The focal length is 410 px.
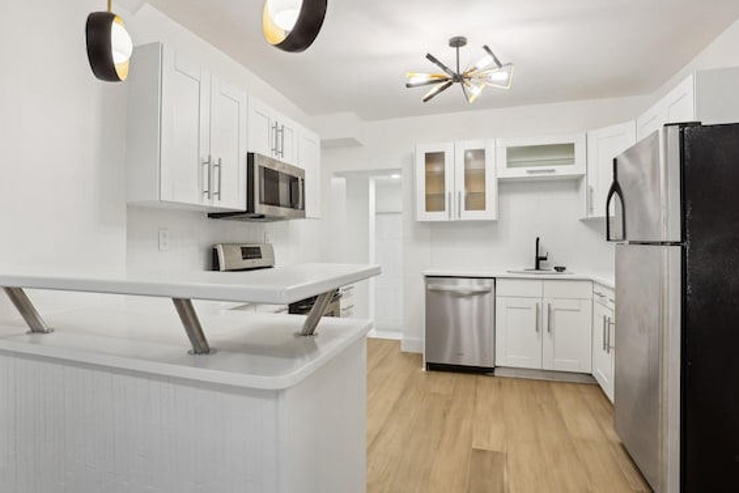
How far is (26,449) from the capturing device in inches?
48.4

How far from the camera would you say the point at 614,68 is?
338cm

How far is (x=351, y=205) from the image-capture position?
19.1ft

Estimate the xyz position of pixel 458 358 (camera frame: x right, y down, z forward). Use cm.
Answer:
(83, 105, 386)

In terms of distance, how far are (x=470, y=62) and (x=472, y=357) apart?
8.37ft

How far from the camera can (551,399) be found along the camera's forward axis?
3.26 m

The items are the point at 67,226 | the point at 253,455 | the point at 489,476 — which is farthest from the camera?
the point at 489,476

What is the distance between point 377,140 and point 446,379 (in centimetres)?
274

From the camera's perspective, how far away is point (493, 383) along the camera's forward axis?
3.62 metres

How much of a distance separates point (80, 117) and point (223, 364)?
1.51m

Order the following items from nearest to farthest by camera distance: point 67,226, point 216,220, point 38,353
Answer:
point 38,353, point 67,226, point 216,220

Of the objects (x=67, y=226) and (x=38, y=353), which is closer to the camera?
(x=38, y=353)

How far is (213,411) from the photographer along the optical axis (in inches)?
39.2

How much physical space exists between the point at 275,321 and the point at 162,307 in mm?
1099

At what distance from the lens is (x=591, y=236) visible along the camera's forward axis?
13.6 ft

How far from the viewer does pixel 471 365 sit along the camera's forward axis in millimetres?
3835

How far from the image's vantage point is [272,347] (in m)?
1.14

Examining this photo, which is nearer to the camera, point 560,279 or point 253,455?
point 253,455

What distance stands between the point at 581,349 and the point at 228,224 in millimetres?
3126

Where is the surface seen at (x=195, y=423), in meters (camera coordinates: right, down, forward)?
(-0.44, 0.44, 1.01)

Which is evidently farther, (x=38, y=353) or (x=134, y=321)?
(x=134, y=321)

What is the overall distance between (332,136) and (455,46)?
6.22 feet

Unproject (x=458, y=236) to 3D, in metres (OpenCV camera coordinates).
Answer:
(0.97, -0.11, 4.55)
